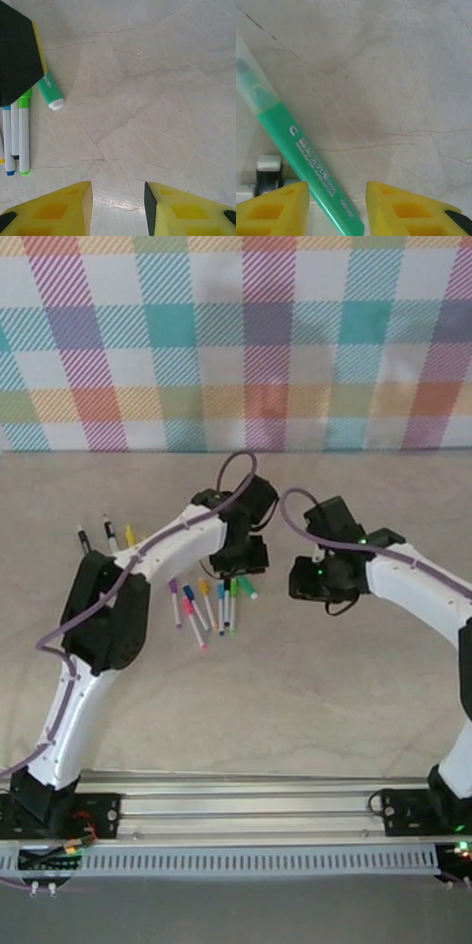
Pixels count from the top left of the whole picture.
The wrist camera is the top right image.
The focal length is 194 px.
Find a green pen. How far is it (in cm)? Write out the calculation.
Pixel: (304, 157)
Edge pixels: (277, 146), (301, 130)
Size in the image = √((301 − 277)² + (146 − 130)²) = 29 px
Physical size ≈ 1.5 cm
Distance = focal length × physical size ÷ size in the image = 194 × 1.5 ÷ 29 = 10.0 cm
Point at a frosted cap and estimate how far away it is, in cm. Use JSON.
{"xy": [243, 74], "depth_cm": 9.8}
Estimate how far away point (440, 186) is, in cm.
13.0
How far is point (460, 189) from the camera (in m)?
0.133
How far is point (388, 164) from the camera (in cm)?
12.1
